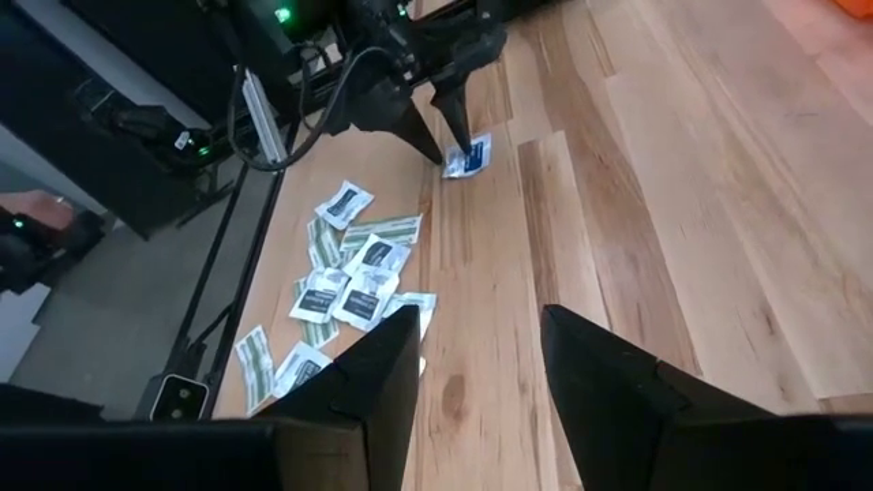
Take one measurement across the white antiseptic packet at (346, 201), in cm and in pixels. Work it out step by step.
Real size ≈ 5.0 cm
Edges: (327, 221), (359, 188)
Size in pixels = sqrt((359 - 327)^2 + (221 - 188)^2) = 46 px
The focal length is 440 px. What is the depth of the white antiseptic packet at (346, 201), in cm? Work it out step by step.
Depth = focal length * real size / size in pixels = 440 * 5.0 / 46 = 47.8 cm
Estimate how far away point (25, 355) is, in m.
2.698
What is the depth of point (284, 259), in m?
0.482
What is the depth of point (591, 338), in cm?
8.4
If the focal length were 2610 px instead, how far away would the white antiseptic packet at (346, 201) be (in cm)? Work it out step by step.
Depth = focal length * real size / size in pixels = 2610 * 5.0 / 46 = 283.7 cm
